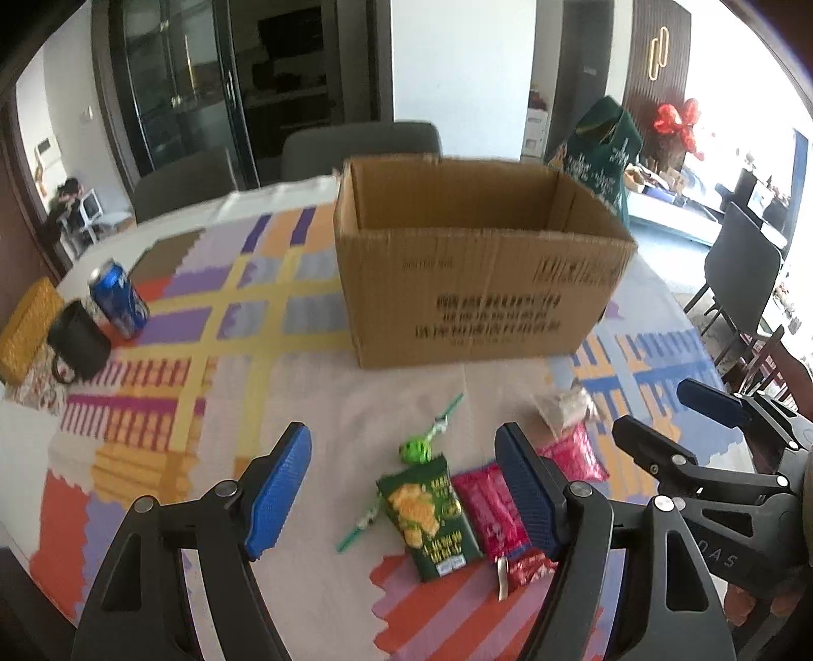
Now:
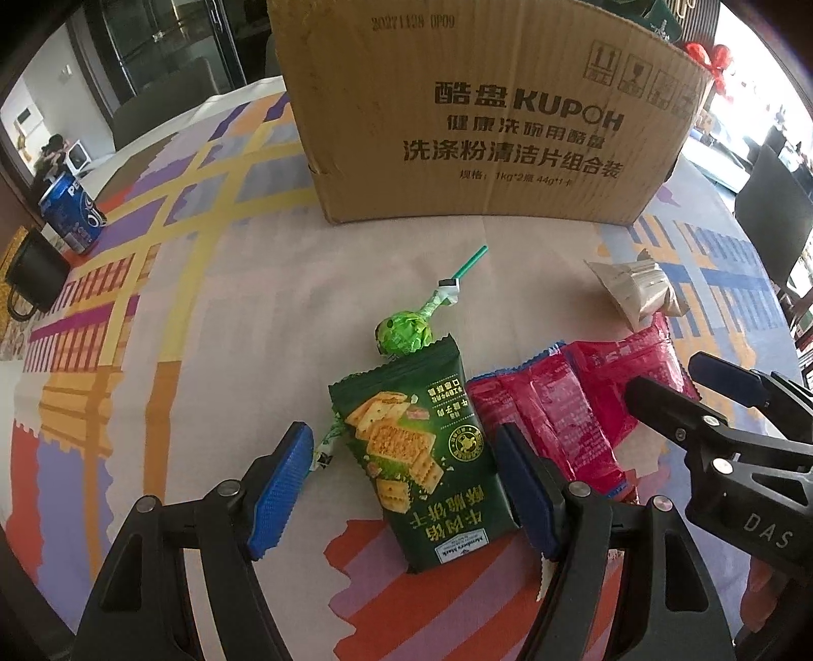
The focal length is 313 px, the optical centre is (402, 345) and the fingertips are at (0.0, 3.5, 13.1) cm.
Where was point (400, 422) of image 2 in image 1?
[417, 499]
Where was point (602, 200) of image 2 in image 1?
[549, 343]
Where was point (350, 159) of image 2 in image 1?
[380, 337]
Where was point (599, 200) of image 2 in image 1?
[547, 344]
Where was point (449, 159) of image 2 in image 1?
[443, 337]
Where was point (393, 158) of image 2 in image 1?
[408, 336]
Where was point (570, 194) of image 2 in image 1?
[525, 345]
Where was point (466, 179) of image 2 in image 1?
[454, 346]
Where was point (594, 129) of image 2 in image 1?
[539, 308]
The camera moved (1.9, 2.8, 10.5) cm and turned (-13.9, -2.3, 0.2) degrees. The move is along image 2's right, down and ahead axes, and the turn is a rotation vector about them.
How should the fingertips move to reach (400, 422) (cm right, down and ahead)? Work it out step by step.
In image 1: (417, 499)
Lens distortion: too large to triangulate
Depth by eye ~ 11.0 cm
Right of the camera = (x - centre x) * depth / focal length = (400 - 402) * 11.0 / 313 = -0.1 cm
Down from the camera = (y - centre y) * depth / focal length = (422 - 345) * 11.0 / 313 = 2.7 cm
From the fingertips = (right, down, depth) - fingertips = (-0.1, 2.7, 11.0) - (0.0, 3.5, 13.1) = (-0.1, -0.8, -2.1) cm
Would closing now pinch that exact spot? maybe
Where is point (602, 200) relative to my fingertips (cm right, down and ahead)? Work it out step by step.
In image 1: (549, 343)
Lens distortion: too large to triangulate
Depth by eye ~ 16.0 cm
Right of the camera ~ 13.2 cm
Down from the camera ~ -9.7 cm
From the fingertips = (right, down, depth) - fingertips = (13.2, -9.7, 16.0) - (0.0, 3.5, 13.1) = (13.2, -13.2, 2.9) cm
Would closing now pinch that exact spot? no
